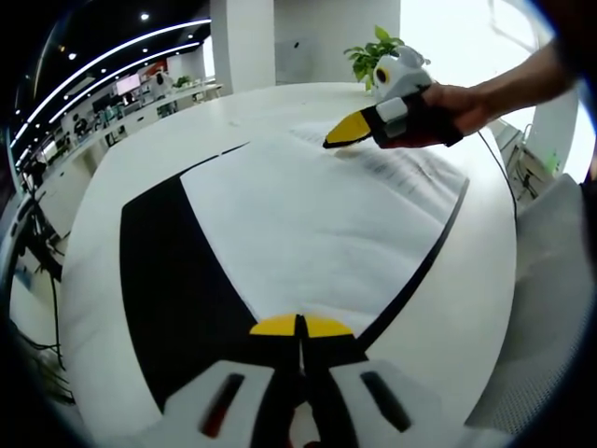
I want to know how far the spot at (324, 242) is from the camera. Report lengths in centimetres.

16.2 cm.

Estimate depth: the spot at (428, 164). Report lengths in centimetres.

25.2 cm.

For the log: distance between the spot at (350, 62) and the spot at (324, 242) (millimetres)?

2899 mm.

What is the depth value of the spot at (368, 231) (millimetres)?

167 mm.

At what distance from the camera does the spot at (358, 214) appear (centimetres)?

18.1 cm.

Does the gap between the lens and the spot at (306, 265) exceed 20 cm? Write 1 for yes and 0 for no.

0

